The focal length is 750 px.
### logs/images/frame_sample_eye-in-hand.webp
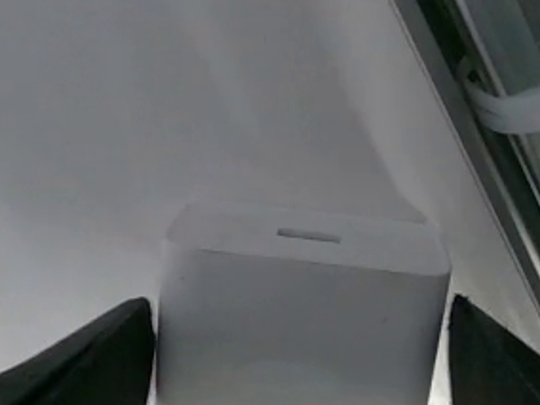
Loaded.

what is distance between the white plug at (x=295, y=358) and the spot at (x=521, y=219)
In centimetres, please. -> 6.2
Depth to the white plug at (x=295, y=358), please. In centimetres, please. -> 13.6
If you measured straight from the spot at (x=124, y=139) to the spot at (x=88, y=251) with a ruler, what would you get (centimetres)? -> 2.8
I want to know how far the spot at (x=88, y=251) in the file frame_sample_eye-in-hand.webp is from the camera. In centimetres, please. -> 17.2
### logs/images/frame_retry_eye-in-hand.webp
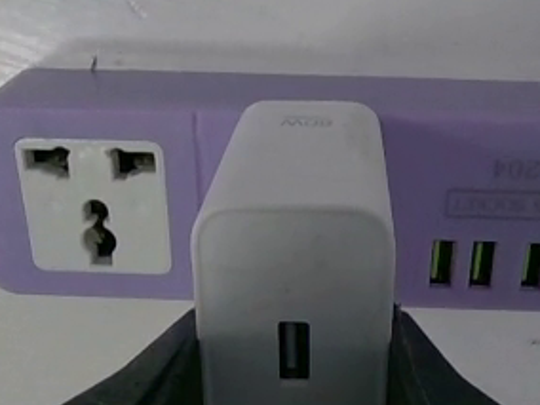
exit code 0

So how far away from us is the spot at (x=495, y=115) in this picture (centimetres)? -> 16.3
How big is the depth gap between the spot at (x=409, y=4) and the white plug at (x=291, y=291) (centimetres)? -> 6.5
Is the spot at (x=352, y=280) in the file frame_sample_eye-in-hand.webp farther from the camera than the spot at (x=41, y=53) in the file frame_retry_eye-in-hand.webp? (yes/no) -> no
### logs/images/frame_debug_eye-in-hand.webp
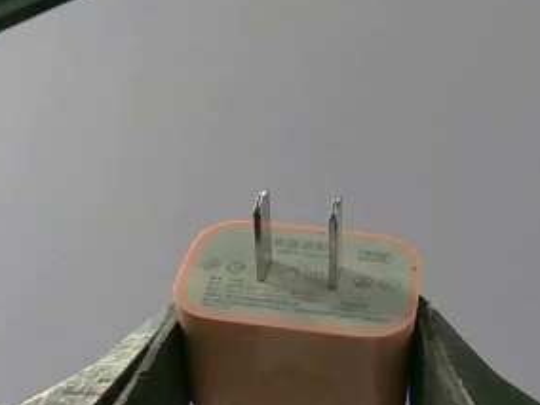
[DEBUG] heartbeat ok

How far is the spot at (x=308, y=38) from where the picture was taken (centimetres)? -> 62.0
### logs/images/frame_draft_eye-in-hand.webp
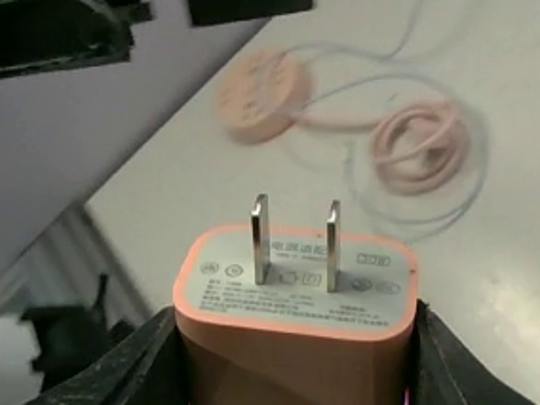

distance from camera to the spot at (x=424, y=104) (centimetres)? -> 68.9
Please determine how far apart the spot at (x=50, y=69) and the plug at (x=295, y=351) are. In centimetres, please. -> 17.7
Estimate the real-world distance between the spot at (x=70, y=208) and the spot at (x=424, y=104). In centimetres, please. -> 42.8
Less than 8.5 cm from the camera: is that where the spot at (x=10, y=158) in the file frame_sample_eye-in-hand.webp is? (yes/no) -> no
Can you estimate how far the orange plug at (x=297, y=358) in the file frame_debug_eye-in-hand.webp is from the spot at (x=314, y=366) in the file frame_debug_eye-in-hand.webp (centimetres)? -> 0.3
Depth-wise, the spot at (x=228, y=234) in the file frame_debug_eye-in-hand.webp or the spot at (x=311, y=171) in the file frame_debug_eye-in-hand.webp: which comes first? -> spot at (x=228, y=234) in the file frame_debug_eye-in-hand.webp
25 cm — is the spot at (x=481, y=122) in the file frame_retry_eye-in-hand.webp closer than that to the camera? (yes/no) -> yes
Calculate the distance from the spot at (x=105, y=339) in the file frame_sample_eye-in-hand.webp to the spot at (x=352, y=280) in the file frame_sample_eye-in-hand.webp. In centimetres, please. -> 4.3
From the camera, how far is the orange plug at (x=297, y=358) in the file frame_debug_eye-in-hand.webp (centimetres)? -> 12.3
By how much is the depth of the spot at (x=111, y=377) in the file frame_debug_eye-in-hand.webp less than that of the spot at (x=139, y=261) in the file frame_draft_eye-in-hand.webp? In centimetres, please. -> 67.8
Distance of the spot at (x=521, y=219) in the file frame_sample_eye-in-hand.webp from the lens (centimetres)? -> 16.1
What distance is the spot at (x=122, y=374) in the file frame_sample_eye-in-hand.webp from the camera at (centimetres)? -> 13.2
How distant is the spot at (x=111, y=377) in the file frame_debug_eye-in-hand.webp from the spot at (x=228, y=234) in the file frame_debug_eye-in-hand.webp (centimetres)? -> 4.4
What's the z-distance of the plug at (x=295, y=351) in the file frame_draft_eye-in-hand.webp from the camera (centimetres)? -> 12.2
